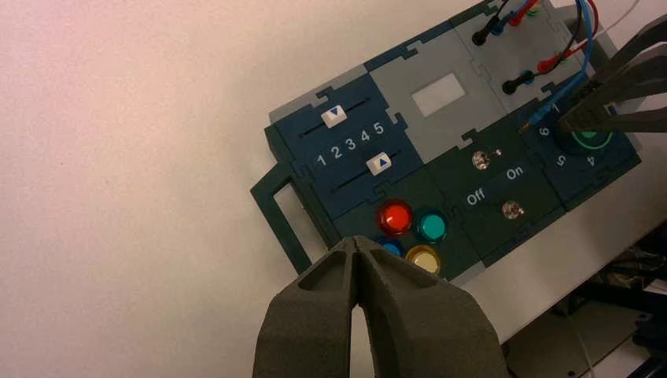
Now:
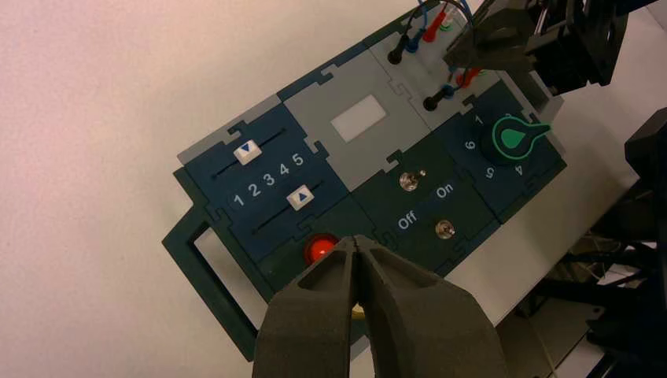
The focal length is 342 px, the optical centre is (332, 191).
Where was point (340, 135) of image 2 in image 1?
[419, 109]
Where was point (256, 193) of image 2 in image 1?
[337, 155]
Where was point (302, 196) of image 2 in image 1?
[382, 162]
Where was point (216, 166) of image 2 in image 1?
[304, 126]
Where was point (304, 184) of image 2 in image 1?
[383, 152]
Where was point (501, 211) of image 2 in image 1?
[568, 199]
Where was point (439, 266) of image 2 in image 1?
[501, 245]
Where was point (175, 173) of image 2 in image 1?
[266, 129]
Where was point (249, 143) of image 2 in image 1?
[338, 108]
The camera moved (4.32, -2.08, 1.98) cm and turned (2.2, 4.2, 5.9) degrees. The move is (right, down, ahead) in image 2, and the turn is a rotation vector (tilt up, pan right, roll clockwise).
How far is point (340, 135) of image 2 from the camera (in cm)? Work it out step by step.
Match in image 1: (419, 109)
Lens distortion: small
With the camera's turn undone = (419, 109) rotated by (-2.2, -4.2, -5.9) degrees = (384, 117)
Shift in x = 384 - 340 = 44 px
Pixels from centre = 384 - 332 = 52 px
Depth = (focal length · move right - pixels from centre · move ahead) / shift = (342 · 4.32 - 52 · 1.98) / 44 = (1477.44 - 102.96) / 44 = 1374.48 / 44 = 31.2 cm
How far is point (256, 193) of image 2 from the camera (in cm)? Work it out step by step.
Match in image 1: (337, 155)
Lens distortion: small
With the camera's turn undone = (337, 155) rotated by (-2.2, -4.2, -5.9) degrees = (309, 169)
Shift in x = 309 - 256 = 53 px
Pixels from centre = 309 - 332 = -23 px
Depth = (focal length · move right - pixels from centre · move ahead) / shift = (342 · 4.32 - (-23) · 1.98) / 53 = (1477.44 - (-45.54)) / 53 = 1522.98 / 53 = 28.7 cm
